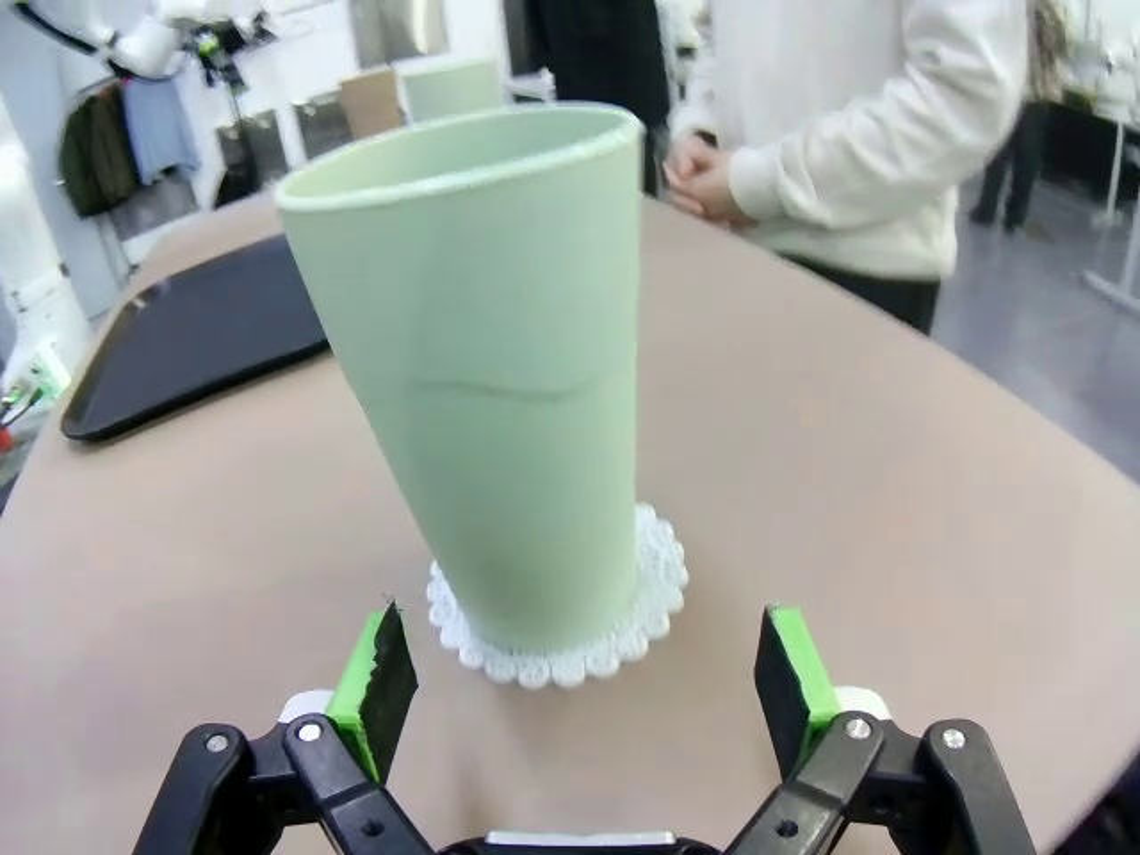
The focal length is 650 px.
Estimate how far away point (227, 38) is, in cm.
76.3
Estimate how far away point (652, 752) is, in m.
0.18
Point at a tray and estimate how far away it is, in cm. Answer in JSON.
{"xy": [227, 321], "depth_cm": 49.0}
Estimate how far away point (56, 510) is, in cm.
31.4
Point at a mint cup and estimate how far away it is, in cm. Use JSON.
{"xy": [469, 244], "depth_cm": 11.3}
